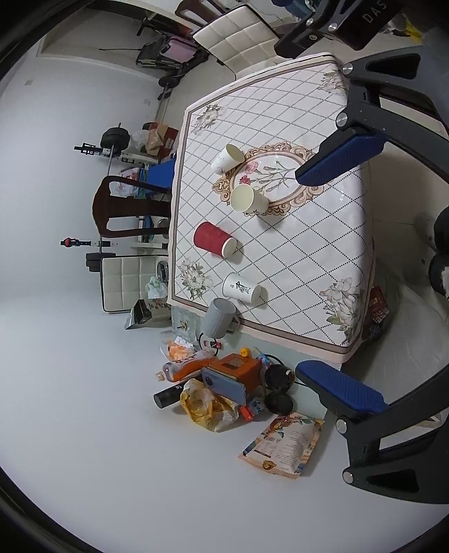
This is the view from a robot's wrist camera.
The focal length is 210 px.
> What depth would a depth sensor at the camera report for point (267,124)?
20.4 in
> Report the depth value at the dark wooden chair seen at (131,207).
49.1 in
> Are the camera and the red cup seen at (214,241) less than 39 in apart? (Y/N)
Y
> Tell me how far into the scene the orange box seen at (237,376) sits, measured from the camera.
20.2 in
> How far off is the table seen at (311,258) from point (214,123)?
24.3 in
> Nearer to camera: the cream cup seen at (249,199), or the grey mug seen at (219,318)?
the cream cup
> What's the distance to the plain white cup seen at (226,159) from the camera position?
21.9 in
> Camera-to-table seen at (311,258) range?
19.1 in
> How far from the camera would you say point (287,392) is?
21.5 in
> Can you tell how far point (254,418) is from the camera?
22.2 in
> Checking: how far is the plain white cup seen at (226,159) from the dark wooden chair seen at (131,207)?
37.9 in
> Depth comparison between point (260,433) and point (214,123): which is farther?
point (214,123)
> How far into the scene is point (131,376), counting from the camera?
28.0 in
